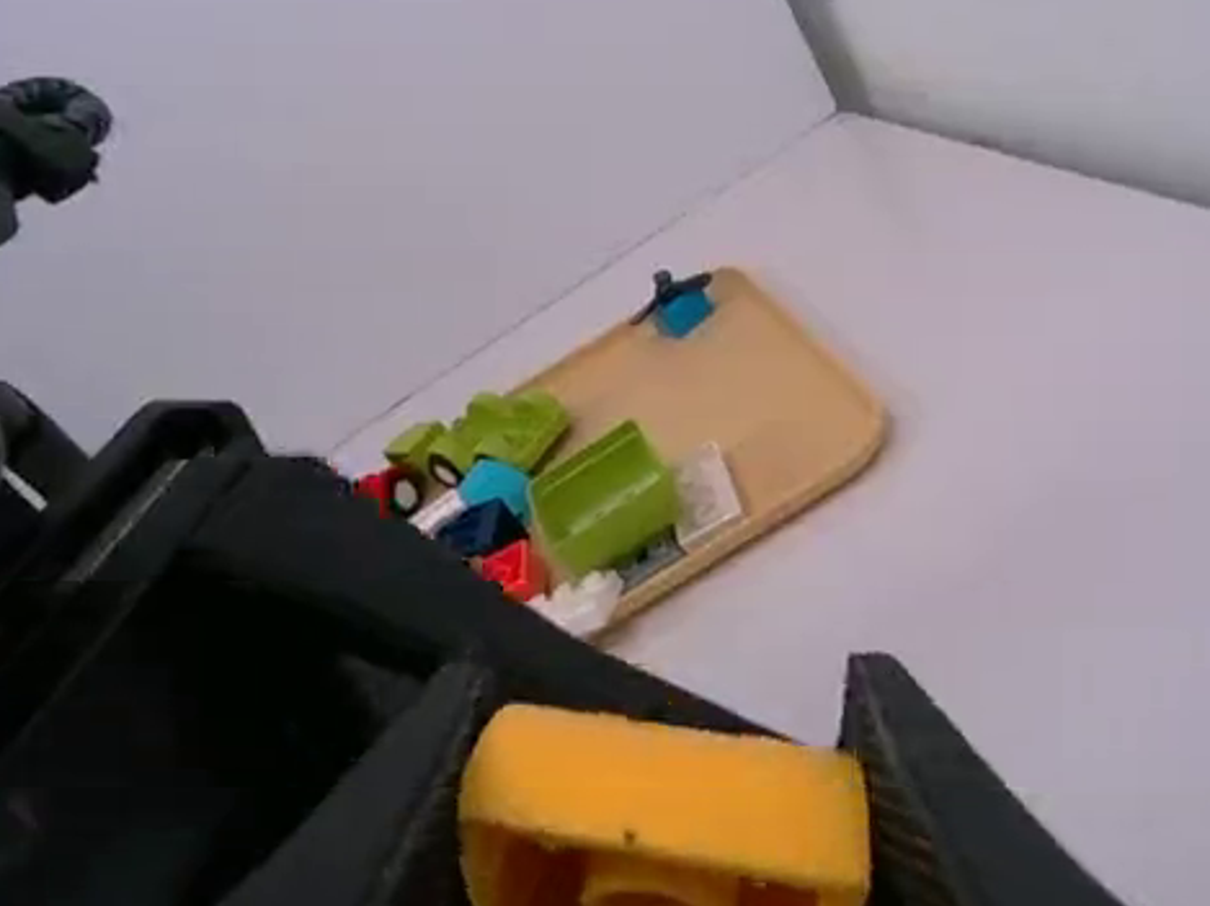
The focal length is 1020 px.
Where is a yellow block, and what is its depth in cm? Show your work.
Pixel: (620, 835)
Edge pixels: (463, 828), (865, 828)
Apparent size = 865 − 463 = 402 px
Real size ≈ 3.1 cm
Depth = focal length × real size / apparent size = 1020 × 3.1 / 402 = 7.9 cm
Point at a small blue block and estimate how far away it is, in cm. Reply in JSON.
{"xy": [687, 308], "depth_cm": 66.2}
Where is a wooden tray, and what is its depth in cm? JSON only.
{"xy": [752, 385], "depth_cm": 56.7}
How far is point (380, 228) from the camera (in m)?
0.76
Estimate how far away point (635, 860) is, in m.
0.08
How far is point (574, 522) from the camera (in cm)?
49.0
